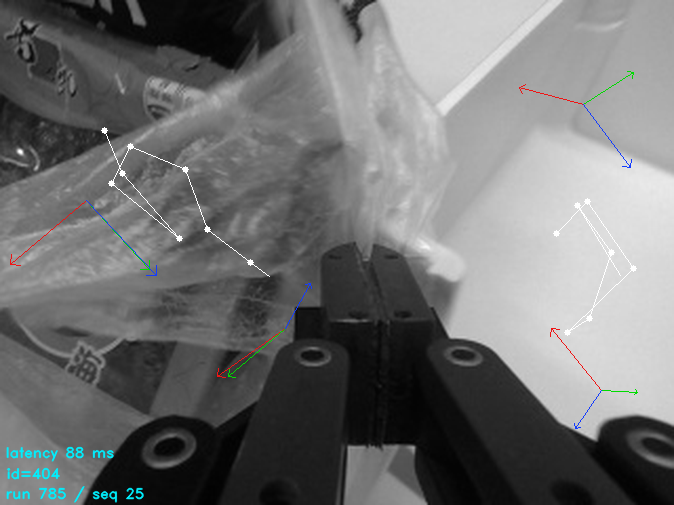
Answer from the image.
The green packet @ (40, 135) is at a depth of 0.12 m.
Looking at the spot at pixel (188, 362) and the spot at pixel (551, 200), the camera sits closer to the spot at pixel (188, 362).
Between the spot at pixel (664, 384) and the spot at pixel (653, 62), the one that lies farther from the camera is the spot at pixel (653, 62).
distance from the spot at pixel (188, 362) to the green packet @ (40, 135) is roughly 0.08 m
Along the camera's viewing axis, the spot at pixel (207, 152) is 0.11 m out.
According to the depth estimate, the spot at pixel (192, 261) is 0.11 m from the camera.
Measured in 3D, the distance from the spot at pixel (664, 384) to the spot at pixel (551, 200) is 0.09 m.
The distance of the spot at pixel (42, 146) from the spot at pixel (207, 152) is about 0.05 m.
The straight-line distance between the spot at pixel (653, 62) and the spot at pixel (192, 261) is 0.23 m.
